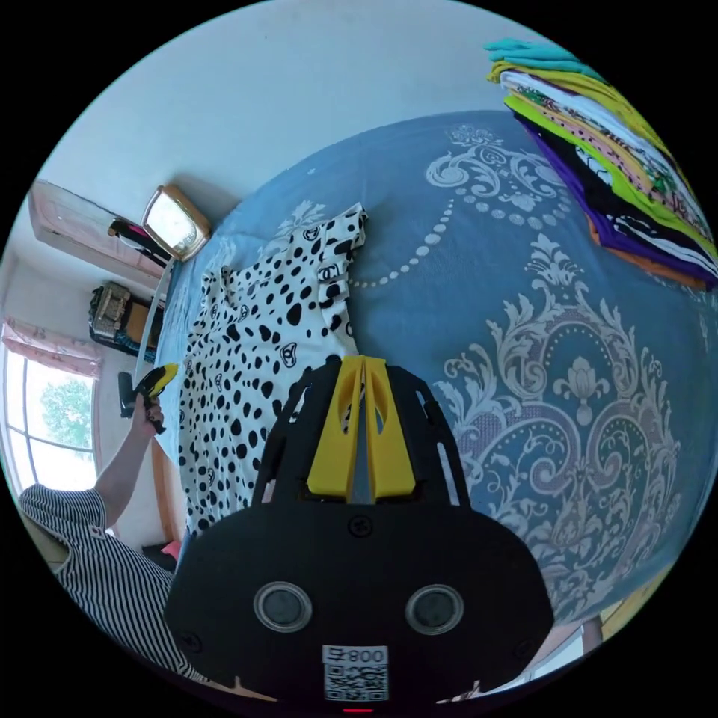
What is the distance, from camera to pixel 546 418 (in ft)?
0.51

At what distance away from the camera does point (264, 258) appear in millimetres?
434

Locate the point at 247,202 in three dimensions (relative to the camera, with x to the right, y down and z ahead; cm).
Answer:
(-45.9, -65.4, 61.2)

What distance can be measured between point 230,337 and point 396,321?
38.9 centimetres

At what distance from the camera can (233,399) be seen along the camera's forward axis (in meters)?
0.38

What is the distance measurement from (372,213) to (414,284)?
17.8 centimetres

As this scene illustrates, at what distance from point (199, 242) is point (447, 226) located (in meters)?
1.18

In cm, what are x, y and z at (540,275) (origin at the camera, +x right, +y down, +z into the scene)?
(20.7, -10.4, 17.7)

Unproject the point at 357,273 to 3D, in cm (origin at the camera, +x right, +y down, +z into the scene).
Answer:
(-0.7, -13.9, 29.7)

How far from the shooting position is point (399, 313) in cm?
25.4

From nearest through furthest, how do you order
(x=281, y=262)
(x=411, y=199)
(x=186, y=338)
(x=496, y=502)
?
(x=496, y=502) < (x=411, y=199) < (x=281, y=262) < (x=186, y=338)

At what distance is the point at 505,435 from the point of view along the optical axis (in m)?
0.17

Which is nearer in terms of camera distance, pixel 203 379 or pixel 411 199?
pixel 411 199

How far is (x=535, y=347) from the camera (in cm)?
17.2

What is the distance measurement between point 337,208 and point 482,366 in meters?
0.40

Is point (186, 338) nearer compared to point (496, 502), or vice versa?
point (496, 502)

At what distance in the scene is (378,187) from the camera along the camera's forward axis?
1.040ft

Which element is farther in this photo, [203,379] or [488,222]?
[203,379]

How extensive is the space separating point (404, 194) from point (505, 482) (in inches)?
17.23

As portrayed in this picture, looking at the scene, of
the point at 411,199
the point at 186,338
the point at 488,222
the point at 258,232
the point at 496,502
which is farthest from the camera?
the point at 186,338

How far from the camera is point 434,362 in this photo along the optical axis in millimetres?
222

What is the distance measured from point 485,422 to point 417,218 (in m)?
0.29

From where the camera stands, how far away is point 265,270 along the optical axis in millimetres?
415
